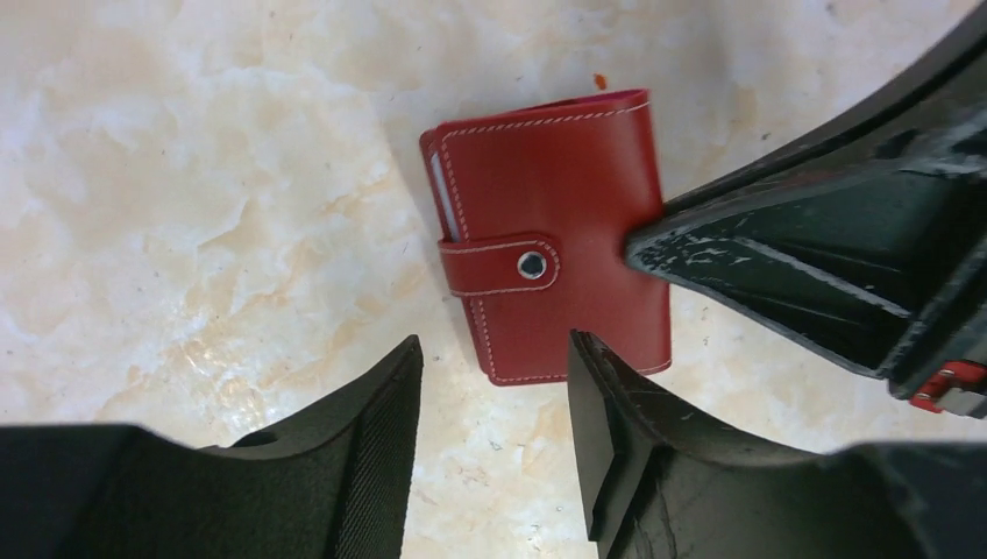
The card holder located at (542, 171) sits 2.2 inches from the gripper's fingertips.
